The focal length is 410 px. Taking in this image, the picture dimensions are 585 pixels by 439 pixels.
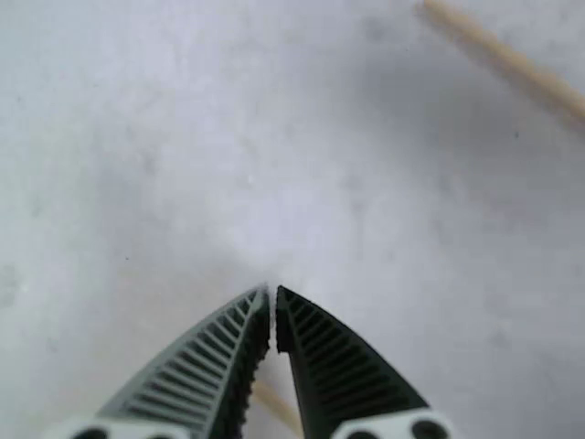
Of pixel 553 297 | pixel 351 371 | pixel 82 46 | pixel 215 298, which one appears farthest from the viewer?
pixel 82 46

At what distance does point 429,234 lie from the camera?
139 mm

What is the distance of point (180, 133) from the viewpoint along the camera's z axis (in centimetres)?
16.6

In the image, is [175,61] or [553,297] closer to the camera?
[553,297]

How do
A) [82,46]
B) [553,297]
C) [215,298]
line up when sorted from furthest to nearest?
[82,46] → [215,298] → [553,297]

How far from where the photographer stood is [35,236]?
6.90 inches

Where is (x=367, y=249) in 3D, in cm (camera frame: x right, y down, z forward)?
(2.6, 1.0, 14.3)

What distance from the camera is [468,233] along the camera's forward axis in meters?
0.136

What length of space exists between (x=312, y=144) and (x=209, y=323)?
7.6 centimetres

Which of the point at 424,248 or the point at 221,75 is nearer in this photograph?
the point at 424,248

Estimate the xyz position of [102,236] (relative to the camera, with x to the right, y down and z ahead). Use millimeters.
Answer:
(-77, 6, 168)

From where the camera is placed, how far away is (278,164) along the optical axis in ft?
0.507

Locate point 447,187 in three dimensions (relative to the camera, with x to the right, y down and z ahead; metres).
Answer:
(0.052, -0.011, 0.139)

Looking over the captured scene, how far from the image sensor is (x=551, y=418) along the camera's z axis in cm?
12.3

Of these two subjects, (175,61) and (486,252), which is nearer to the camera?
(486,252)

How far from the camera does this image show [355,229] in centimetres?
14.5

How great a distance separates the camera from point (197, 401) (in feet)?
0.277

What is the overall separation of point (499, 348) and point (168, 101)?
0.496 ft

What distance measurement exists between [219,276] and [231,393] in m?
0.069

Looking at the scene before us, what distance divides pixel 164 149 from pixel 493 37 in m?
0.128

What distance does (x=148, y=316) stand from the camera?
6.22 inches

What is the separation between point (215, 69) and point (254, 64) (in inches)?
0.66
